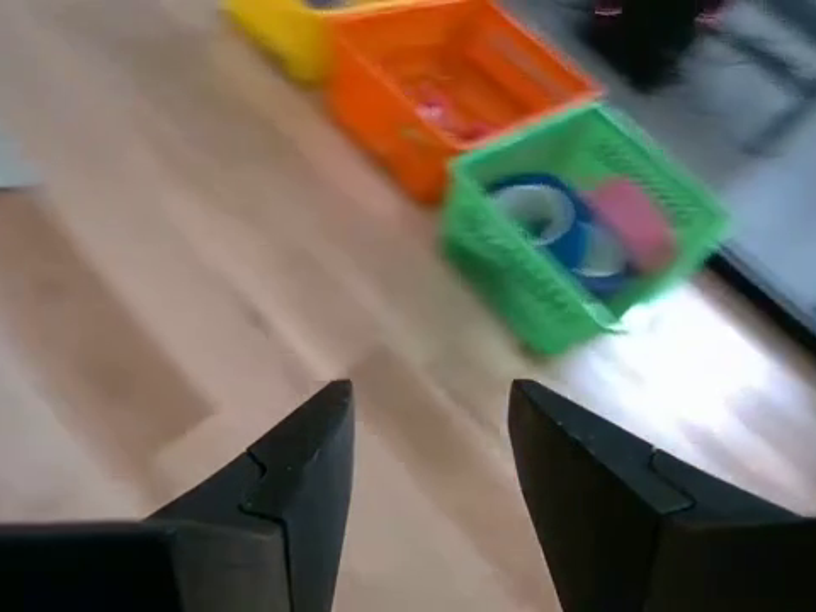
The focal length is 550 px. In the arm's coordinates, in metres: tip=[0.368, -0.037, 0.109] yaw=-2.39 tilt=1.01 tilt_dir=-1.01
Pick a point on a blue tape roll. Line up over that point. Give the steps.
Blue tape roll: at (541, 208)
Spot straight below the gripper: (322, 540)
Gap right in the picture ~ 0.101 m
Gap up in the picture ~ 0.168 m
Picture right, in the arm's axes = (cos(yaw), sin(yaw)) = (cos(-2.39), sin(-2.39)) = (-0.731, -0.683)
Picture up, in the arm's axes = (-sin(yaw), cos(yaw)) = (0.683, -0.731)
Move = gap right * picture right + gap up * picture up = 0.101 * (-0.731, -0.683) + 0.168 * (0.683, -0.731) = (0.041, -0.192) m
New position = tip + move = (0.368, -0.037) + (0.041, -0.192) = (0.409, -0.229) m
Length of the move = sqrt(0.041**2 + (-0.192)**2) = 0.196 m
Lined up to begin with (within 0.02 m)? 0.196 >= 0.02, so no
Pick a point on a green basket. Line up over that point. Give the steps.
Green basket: at (582, 238)
Spot straight below the gripper: (322, 540)
Gap right in the picture ~ 0.115 m
Gap up in the picture ~ 0.143 m
Picture right, in the arm's axes = (cos(yaw), sin(yaw)) = (cos(-2.39), sin(-2.39)) = (-0.731, -0.683)
Picture up, in the arm's axes = (-sin(yaw), cos(yaw)) = (0.683, -0.731)
Move = gap right * picture right + gap up * picture up = 0.115 * (-0.731, -0.683) + 0.143 * (0.683, -0.731) = (0.014, -0.183) m
New position = tip + move = (0.368, -0.037) + (0.014, -0.183) = (0.382, -0.220) m
Length of the move = sqrt(0.014**2 + (-0.183)**2) = 0.184 m
Lined up to begin with (within 0.02 m)? 0.184 >= 0.02, so no
